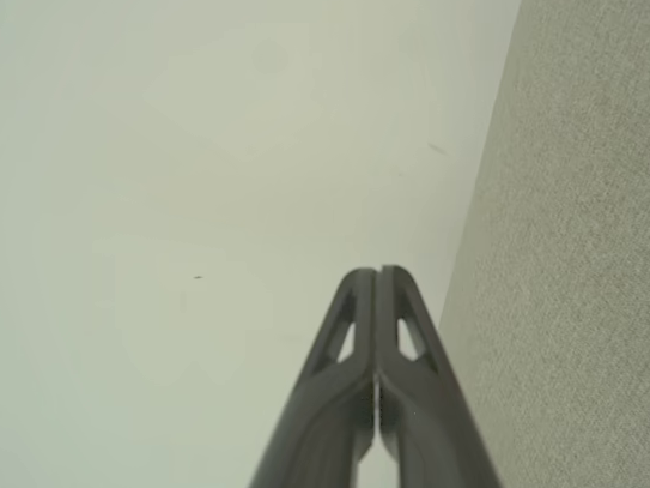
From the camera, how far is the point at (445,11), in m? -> Its depth is about 0.510 m.
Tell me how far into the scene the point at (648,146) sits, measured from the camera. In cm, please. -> 21.4 cm from the camera.
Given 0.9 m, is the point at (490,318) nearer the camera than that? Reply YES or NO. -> YES
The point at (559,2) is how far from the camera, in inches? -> Roughly 12.9 in.
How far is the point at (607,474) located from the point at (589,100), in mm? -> approx 169 mm
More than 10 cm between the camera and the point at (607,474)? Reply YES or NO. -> YES
